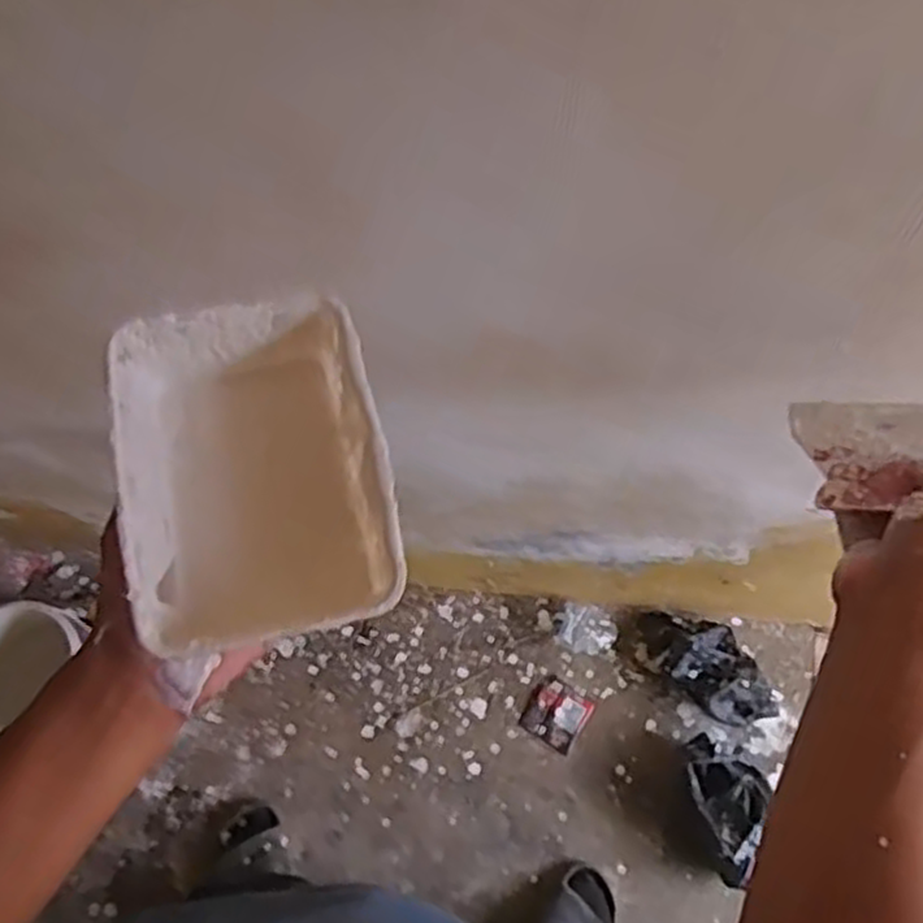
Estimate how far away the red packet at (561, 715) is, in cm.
137.9
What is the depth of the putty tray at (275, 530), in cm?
45.1
